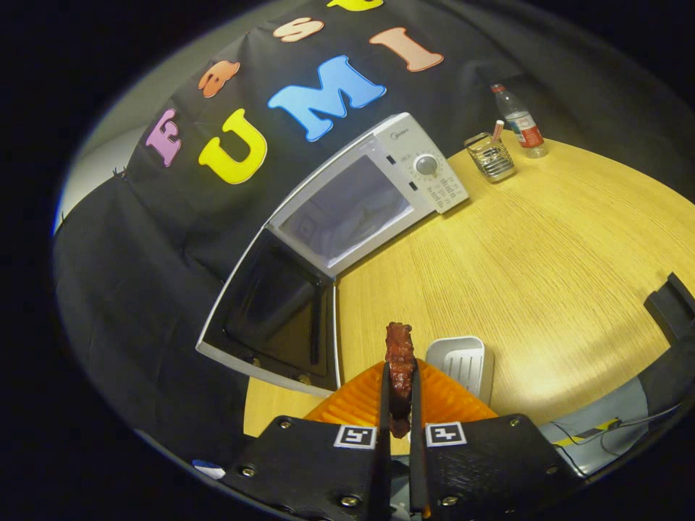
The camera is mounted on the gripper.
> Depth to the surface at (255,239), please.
approximately 0.435 meters
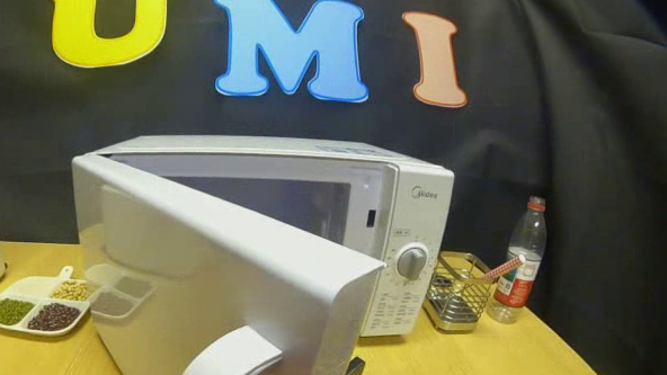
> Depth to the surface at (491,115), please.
approximately 0.899 meters
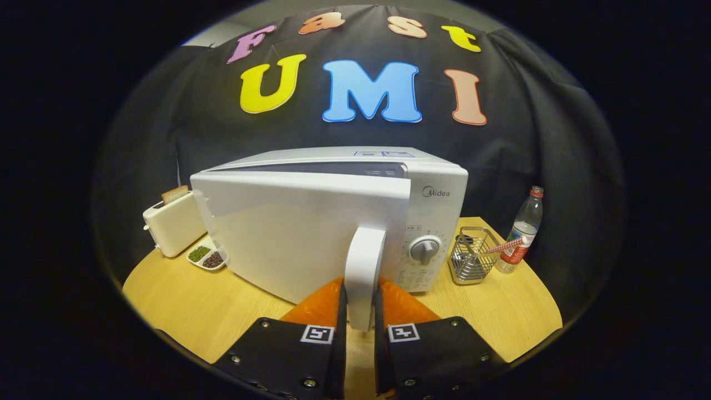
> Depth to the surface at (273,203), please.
approximately 0.138 meters
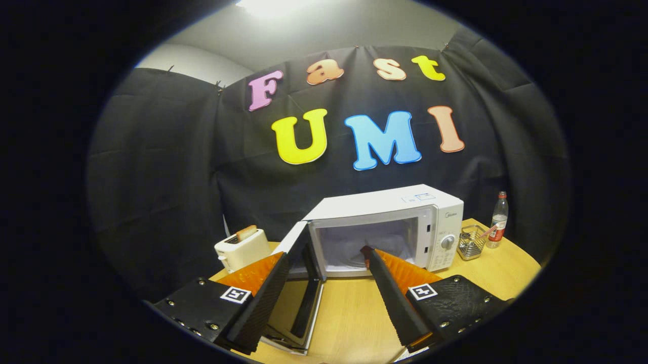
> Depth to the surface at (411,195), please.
approximately 0.413 meters
